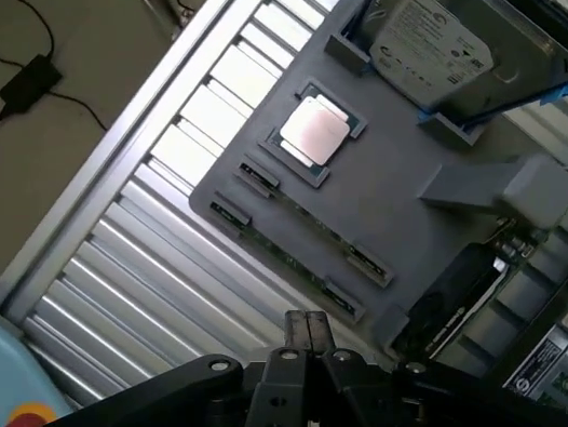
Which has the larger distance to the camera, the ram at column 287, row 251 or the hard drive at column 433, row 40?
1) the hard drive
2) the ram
2) the ram
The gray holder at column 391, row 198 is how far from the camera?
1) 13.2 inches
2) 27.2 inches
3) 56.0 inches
1) 13.2 inches
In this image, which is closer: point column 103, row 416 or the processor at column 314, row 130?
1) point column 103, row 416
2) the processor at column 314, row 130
1) point column 103, row 416
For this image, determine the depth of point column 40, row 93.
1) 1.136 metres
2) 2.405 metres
1) 1.136 metres
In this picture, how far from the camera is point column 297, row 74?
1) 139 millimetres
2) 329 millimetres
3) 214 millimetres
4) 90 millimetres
2) 329 millimetres
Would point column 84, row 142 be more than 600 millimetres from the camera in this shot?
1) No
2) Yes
2) Yes
